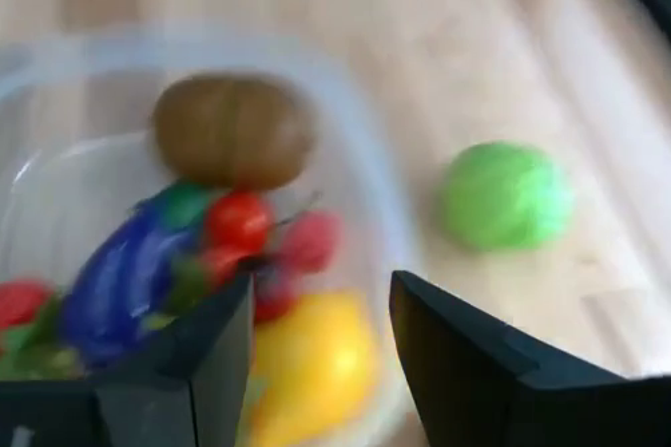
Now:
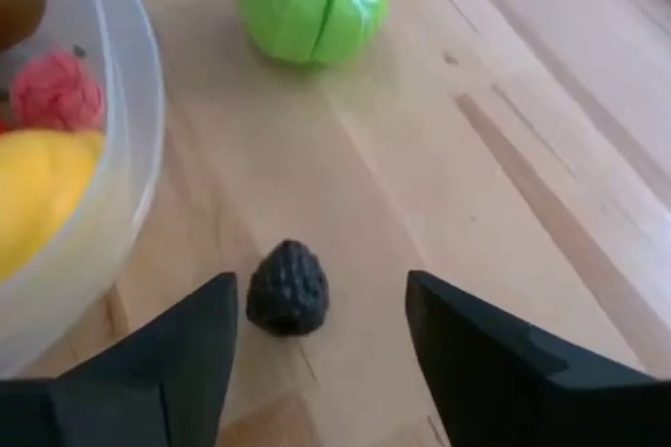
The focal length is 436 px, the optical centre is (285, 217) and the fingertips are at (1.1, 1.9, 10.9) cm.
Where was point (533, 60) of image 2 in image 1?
[646, 280]
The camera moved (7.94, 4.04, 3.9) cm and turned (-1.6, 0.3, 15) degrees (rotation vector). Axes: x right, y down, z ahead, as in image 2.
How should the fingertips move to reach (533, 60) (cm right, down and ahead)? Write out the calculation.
In image 1: (646, 280)
Lens distortion: small
Corrected for the turn = (646, 280) rotated by (1.6, -0.3, -15) degrees = (644, 173)
Shift in y = 173 − 60 = 113 px
Pixels from centre = 173 − 217 = -44 px
Depth = (focal length × move down − pixels from centre × move ahead) ÷ shift = (436 × 4.04 − (-44) × 3.9) ÷ 113 = (1761.44 − (-171.6)) ÷ 113 = 1933.04 ÷ 113 = 17.1 cm
Right of the camera ≈ 9.9 cm
Down from the camera ≈ -6.2 cm
Offset = (right, down, depth) − fingertips = (9.9, -6.2, 17.1) − (1.1, 1.9, 10.9) = (8.8, -8.1, 6.2) cm
If I closed now, would that point be between the fingertips? no
